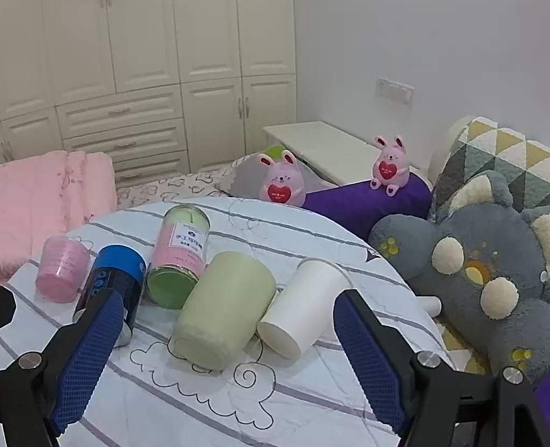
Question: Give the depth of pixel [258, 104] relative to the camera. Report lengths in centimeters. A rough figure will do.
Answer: It's roughly 210 cm from the lens.

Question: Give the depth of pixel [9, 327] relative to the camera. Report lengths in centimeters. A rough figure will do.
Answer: It's roughly 30 cm from the lens.

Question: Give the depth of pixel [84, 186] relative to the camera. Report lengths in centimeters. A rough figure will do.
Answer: It's roughly 113 cm from the lens.

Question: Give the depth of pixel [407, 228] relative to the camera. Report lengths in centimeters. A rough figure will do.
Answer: It's roughly 83 cm from the lens.

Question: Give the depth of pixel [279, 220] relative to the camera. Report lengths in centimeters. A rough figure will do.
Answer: It's roughly 52 cm from the lens.

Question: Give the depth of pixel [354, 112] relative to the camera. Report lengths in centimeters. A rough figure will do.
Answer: It's roughly 165 cm from the lens.

